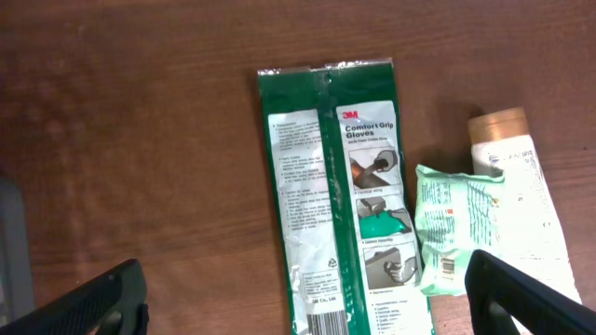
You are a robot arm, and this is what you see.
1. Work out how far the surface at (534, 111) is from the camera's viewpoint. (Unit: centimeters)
32.5
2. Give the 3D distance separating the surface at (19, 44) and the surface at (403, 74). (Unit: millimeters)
410
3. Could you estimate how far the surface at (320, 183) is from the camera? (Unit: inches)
11.7
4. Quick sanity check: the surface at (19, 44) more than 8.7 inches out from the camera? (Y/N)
Y.
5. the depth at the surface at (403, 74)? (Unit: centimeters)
32.5
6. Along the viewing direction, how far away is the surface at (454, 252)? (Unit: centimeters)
27.9
